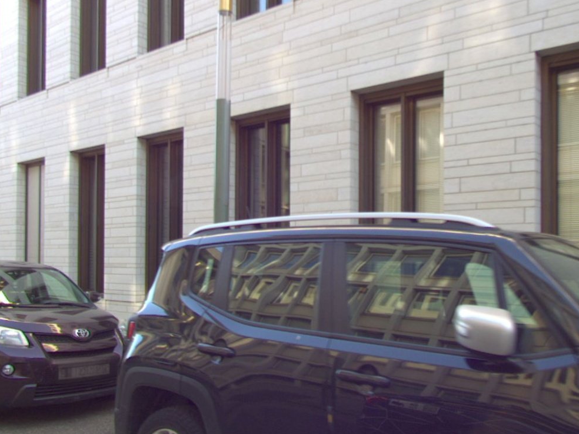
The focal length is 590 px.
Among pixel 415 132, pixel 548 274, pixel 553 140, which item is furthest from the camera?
pixel 415 132

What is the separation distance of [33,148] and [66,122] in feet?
4.87

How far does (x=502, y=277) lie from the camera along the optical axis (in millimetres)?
2225

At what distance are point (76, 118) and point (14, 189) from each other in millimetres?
3016

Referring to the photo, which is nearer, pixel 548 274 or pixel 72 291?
pixel 548 274

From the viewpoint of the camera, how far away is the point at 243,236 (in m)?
3.06

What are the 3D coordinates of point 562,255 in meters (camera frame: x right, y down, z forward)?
(1.02, 0.14, 2.18)

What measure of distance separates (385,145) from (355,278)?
5.77 m

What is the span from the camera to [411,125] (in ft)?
25.2

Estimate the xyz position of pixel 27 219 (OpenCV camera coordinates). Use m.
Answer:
(-6.28, 0.07, 14.10)

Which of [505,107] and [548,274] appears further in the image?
[505,107]

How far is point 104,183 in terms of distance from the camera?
11.6m

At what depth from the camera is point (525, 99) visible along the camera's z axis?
6421 millimetres

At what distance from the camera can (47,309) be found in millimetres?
6010

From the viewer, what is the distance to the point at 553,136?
6452 mm

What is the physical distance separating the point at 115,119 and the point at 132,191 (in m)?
1.50

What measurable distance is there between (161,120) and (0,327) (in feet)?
19.4

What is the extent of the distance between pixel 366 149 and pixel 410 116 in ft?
2.43

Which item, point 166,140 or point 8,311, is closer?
point 8,311

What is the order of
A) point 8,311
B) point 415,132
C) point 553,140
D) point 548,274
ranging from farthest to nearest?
point 415,132 → point 553,140 → point 8,311 → point 548,274

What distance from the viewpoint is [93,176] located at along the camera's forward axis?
12833 millimetres

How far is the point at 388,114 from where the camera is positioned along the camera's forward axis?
803 centimetres

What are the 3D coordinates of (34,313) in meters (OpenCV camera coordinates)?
(-2.41, 0.88, 5.51)
